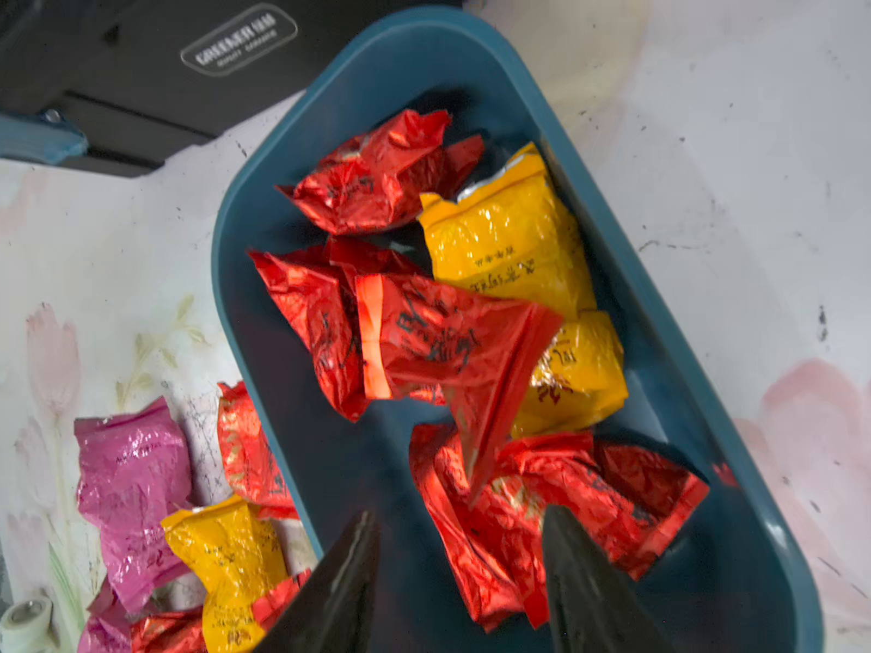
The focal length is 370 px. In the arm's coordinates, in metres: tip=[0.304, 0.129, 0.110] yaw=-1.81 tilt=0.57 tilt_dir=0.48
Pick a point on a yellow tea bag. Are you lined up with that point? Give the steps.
Yellow tea bag: pixel (228, 545)
Where the gripper would land: (513, 451)
Gap right in the picture ≈ -0.192 m
Gap up in the picture ≈ -0.094 m
Picture right, in the arm's axes = (cos(yaw), sin(yaw)) = (cos(-1.81), sin(-1.81)) = (-0.237, -0.972)
Picture up, in the arm's axes = (-sin(yaw), cos(yaw)) = (0.972, -0.237)
Move = gap right · picture right + gap up · picture up = -0.192 · (-0.237, -0.972) + (-0.094) · (0.972, -0.237) = (-0.046, 0.209) m
Target = tip + move = (0.304, 0.129) + (-0.046, 0.209) = (0.258, 0.338) m
Length of the move = √((-0.046)² + 0.209²) = 0.214 m
Lined up (within 0.02 m)? 0.214 ≥ 0.02, so no
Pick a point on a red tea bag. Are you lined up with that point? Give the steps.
Red tea bag: pixel (366, 184)
Where the gripper would land: (513, 451)
Gap right in the picture ≈ -0.065 m
Gap up in the picture ≈ 0.103 m
Picture right, in the arm's axes = (cos(yaw), sin(yaw)) = (cos(-1.81), sin(-1.81)) = (-0.237, -0.972)
Picture up, in the arm's axes = (-sin(yaw), cos(yaw)) = (0.972, -0.237)
Move = gap right · picture right + gap up · picture up = -0.065 · (-0.237, -0.972) + 0.103 · (0.972, -0.237) = (0.116, 0.039) m
Target = tip + move = (0.304, 0.129) + (0.116, 0.039) = (0.420, 0.168) m
Length of the move = √(0.116² + 0.039²) = 0.122 m
Lined up (within 0.02 m)? 0.122 ≥ 0.02, so no
